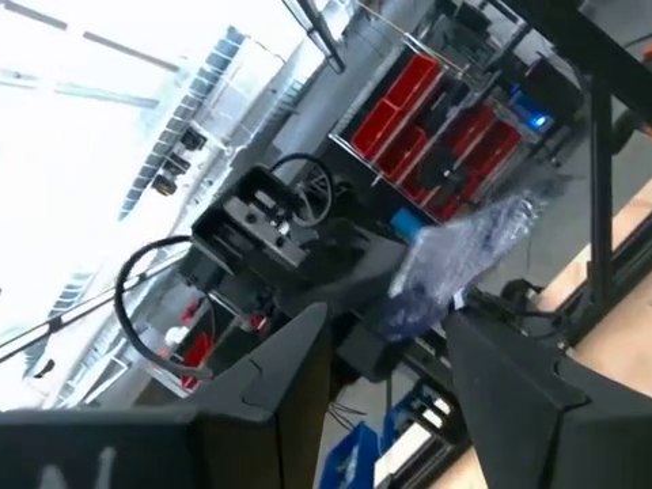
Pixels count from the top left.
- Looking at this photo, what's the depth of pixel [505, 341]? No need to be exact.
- approx. 8 cm
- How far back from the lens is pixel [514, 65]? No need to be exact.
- approx. 375 cm
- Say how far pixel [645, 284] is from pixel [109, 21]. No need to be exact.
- approx. 386 cm
